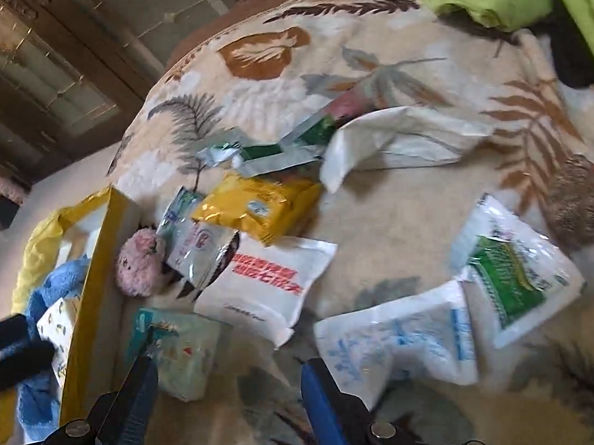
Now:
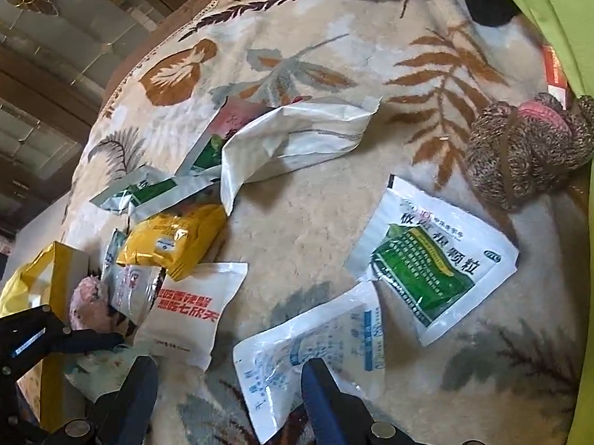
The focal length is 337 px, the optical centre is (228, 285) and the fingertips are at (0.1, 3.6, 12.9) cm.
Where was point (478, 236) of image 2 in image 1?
[551, 262]
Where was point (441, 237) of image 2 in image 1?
[522, 256]
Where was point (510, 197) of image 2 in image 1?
[579, 235]
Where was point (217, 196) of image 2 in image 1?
[315, 174]
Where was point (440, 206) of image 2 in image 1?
[524, 229]
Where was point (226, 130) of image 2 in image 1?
[341, 114]
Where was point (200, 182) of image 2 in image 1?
[305, 155]
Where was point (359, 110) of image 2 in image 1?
[475, 129]
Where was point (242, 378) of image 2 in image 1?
[325, 356]
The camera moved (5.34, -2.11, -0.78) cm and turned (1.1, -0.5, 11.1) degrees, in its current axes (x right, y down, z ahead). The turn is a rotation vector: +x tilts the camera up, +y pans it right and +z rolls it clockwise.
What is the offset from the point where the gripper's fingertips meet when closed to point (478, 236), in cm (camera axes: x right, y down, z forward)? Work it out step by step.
Same point in image 1: (551, 262)
Lens distortion: too large to triangulate
Depth ≈ 12.4 cm
Right of the camera ≈ 11.6 cm
Down from the camera ≈ -2.3 cm
Offset = (right, down, depth) - fingertips = (11.6, -2.3, 12.4) - (0.1, 3.6, 12.9) = (11.5, -5.9, -0.5) cm
Between the fingers? no
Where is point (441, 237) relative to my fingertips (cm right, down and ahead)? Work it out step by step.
Same point in image 1: (522, 256)
Lens distortion: too large to triangulate
Depth ≈ 13.7 cm
Right of the camera ≈ 10.2 cm
Down from the camera ≈ -2.3 cm
Offset = (right, down, depth) - fingertips = (10.2, -2.3, 13.7) - (0.1, 3.6, 12.9) = (10.1, -5.9, 0.8) cm
Between the fingers? no
